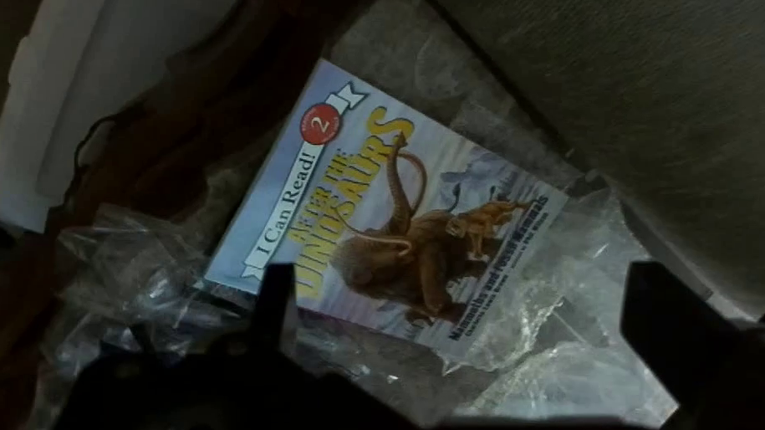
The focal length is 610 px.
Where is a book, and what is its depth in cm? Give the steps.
Pixel: (405, 218)
Endpoints: (339, 318), (444, 126)
Size in pixels = sqrt((444 - 339)**2 + (318 - 126)**2) = 219 px
True size ~ 15.3 cm
Depth = focal length * true size / size in pixels = 610 * 15.3 / 219 = 42.6 cm
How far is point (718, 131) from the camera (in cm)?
34.2
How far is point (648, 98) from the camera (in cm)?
32.6
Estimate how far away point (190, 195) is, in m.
0.406
